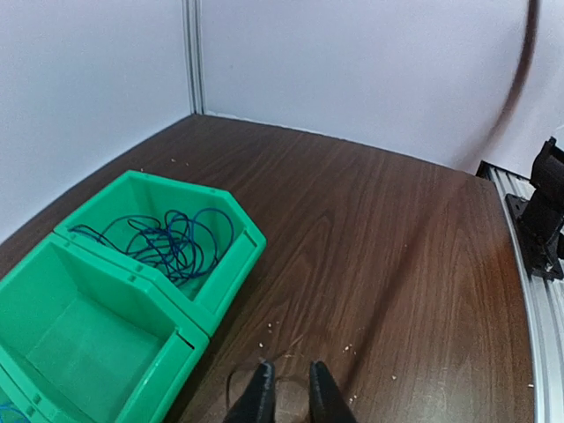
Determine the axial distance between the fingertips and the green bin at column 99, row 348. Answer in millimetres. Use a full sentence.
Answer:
For the fingertips to be even with the green bin at column 99, row 348, the arm must advance 84 mm.
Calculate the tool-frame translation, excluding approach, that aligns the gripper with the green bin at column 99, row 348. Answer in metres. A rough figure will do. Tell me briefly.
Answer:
You'd move 0.18 m to the left and 0.11 m down.
